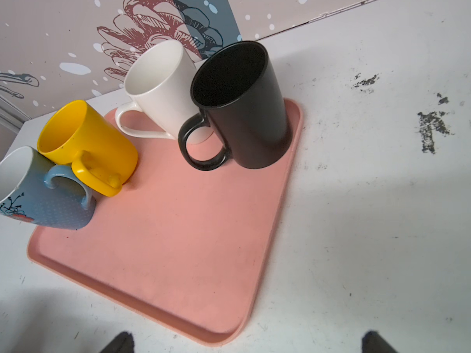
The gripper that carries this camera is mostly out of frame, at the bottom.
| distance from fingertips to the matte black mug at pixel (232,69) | 25.3 cm |
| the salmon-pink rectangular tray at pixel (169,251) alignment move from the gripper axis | 8.7 cm to the left, 10.4 cm down |
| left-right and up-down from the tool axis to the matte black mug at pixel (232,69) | 1.3 cm to the left, 7.3 cm up |
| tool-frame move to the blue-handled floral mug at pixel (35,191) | 24.7 cm to the left, 4.7 cm down, 21.7 cm forward |
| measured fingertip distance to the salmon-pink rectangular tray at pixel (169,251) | 22.7 cm |
